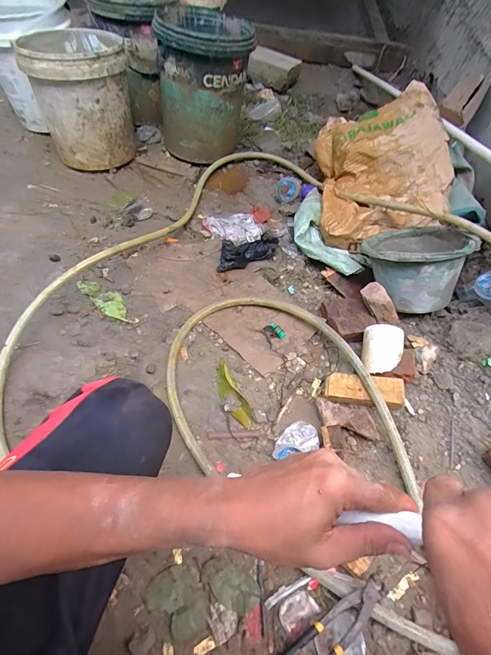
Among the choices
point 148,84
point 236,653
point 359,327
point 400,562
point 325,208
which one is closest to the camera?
point 236,653

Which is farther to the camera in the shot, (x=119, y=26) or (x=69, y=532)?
(x=119, y=26)

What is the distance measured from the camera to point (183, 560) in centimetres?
59.7

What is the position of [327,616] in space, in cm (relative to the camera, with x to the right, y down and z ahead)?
(12.3, 43.2, 53.6)

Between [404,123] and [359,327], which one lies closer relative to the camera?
[359,327]

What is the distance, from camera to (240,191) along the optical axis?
4.196 ft

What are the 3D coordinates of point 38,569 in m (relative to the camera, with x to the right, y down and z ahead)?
(-0.159, 0.185, 0.274)

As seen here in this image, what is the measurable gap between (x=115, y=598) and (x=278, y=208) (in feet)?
3.55

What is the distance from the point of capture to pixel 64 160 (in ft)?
4.07

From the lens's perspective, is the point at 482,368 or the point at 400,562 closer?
the point at 400,562

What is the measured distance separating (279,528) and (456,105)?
1.58 metres

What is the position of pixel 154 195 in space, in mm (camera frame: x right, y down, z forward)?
(-303, -439, 1193)

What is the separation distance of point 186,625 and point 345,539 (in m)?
0.44

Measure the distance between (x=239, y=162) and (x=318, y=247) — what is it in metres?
0.55

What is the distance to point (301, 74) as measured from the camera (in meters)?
1.86

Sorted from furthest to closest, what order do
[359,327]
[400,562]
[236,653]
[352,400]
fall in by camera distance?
[359,327] > [352,400] > [400,562] > [236,653]

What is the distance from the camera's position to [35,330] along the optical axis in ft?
2.73

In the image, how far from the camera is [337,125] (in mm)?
1206

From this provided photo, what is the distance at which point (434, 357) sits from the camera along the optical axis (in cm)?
80.1

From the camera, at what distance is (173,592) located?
1.856 ft

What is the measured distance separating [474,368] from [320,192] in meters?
0.69

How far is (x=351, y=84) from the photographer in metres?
1.87

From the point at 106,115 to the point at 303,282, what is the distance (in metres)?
0.81
